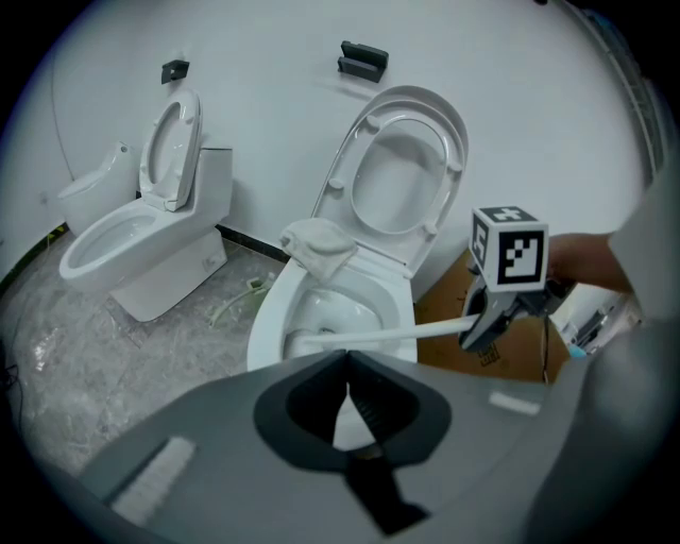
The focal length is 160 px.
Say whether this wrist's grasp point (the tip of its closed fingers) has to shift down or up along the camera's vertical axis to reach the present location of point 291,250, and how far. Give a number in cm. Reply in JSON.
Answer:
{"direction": "up", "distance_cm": 10.5}

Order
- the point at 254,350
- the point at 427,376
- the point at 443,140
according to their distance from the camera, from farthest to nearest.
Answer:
the point at 443,140
the point at 254,350
the point at 427,376

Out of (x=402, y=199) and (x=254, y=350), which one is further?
(x=402, y=199)

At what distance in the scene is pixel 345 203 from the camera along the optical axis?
17.04 inches

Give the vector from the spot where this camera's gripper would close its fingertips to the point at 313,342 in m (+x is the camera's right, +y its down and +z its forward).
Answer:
(-0.070, 0.098, 0.211)

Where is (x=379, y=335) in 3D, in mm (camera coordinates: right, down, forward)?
(61, 106, 253)

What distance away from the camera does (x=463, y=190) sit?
0.567 m

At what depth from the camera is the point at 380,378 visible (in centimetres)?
7.1

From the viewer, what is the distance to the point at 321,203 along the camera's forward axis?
44.7 cm

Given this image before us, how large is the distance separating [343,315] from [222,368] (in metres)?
0.501

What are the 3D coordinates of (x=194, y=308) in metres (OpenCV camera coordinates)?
(-0.668, 0.168, 0.565)

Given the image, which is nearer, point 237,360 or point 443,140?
point 443,140

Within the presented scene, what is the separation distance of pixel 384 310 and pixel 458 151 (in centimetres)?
50.2

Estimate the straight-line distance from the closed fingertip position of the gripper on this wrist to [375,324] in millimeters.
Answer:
405

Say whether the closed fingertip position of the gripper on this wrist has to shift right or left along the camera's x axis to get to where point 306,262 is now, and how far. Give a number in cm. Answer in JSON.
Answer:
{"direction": "left", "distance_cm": 9.8}

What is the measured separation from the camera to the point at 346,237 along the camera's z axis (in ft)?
1.450

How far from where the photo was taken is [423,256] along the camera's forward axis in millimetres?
474

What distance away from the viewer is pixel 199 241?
1.912ft

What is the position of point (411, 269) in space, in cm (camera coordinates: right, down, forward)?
(22.6, -0.7, 50.6)

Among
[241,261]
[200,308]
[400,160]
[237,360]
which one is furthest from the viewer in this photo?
[241,261]

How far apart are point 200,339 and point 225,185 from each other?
642 millimetres

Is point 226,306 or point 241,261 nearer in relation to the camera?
point 226,306

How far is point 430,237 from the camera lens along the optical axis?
44.7 centimetres

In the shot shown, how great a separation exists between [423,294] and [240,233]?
120.0 centimetres

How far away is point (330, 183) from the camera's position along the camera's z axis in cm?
39.6

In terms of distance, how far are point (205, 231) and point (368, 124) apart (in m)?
0.743

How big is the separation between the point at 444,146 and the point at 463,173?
0.097m
